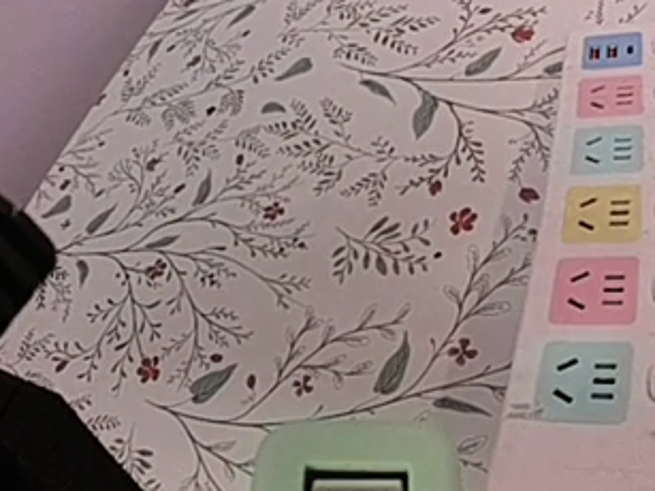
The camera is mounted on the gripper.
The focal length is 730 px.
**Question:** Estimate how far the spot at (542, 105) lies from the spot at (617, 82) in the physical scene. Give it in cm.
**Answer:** 7.7 cm

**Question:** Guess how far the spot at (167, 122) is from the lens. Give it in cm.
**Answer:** 57.3 cm

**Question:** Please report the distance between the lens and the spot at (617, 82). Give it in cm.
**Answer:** 34.2 cm

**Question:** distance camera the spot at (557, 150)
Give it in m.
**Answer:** 0.329 m

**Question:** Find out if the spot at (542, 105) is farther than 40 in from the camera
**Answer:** nope

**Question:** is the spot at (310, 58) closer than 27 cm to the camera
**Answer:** nope

